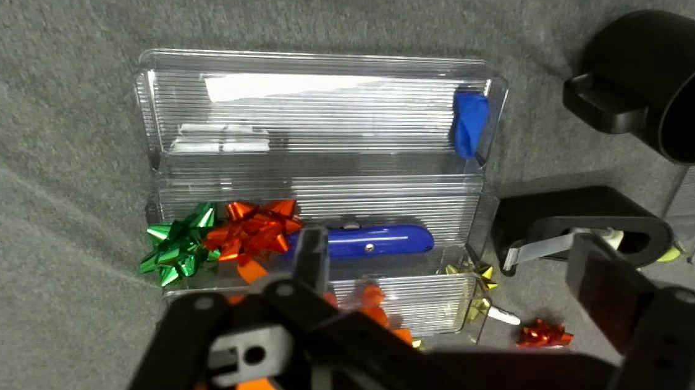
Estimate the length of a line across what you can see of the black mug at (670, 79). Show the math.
Real span ~ 9.3 cm
Endpoints: (650, 147), (690, 18)
Span in the image = sqrt((690 - 650)**2 + (147 - 18)**2) = 135 px
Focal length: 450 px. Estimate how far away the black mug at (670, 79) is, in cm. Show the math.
Distance from the camera = focal length * real span / span in the image = 450 * 9.3 / 135 = 31.0 cm
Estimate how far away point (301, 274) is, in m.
0.125
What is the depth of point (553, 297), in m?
0.537
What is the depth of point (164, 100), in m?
0.320
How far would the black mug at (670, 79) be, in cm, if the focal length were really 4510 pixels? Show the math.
Distance from the camera = focal length * real span / span in the image = 4510 * 9.3 / 135 = 310.7 cm
